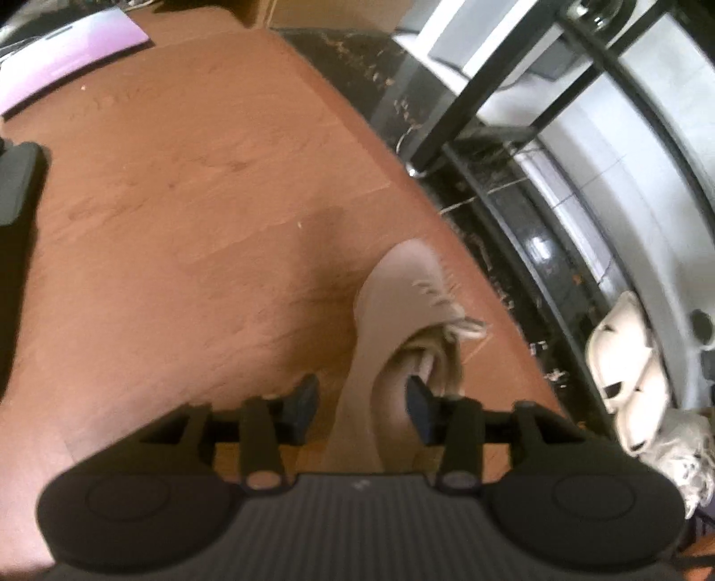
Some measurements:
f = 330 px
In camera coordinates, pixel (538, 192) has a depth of 48.2 cm.
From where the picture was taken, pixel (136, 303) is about 20.5 cm away.
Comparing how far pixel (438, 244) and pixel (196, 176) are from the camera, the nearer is pixel (196, 176).
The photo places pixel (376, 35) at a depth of 50.0 cm.
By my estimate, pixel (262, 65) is 34.4 cm from the camera.
